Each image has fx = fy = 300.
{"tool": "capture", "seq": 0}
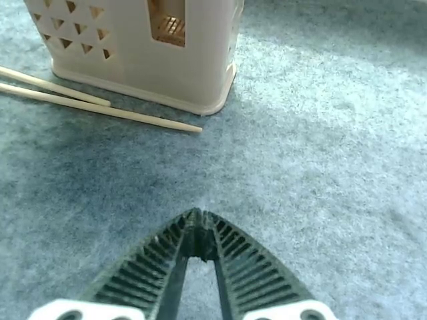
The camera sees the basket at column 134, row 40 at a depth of 19.5 cm.
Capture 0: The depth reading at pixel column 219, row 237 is 10.5 cm.
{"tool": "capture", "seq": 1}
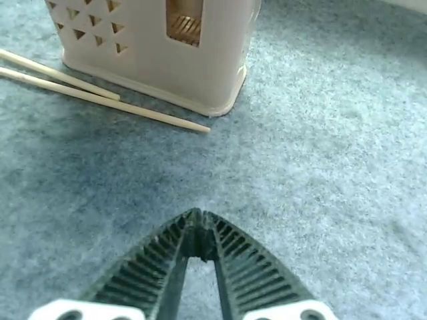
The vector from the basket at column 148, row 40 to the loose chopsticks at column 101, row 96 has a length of 5.7 cm.
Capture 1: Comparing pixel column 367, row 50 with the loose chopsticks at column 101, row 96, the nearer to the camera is the loose chopsticks at column 101, row 96.
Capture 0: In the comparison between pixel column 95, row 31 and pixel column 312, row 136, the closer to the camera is pixel column 95, row 31.
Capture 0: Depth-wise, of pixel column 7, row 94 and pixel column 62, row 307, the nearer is pixel column 62, row 307.
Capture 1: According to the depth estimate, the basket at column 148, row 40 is 19.7 cm from the camera.
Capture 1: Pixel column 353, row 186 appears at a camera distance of 21.7 cm.
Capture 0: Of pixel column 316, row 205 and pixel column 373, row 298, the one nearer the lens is pixel column 373, row 298.
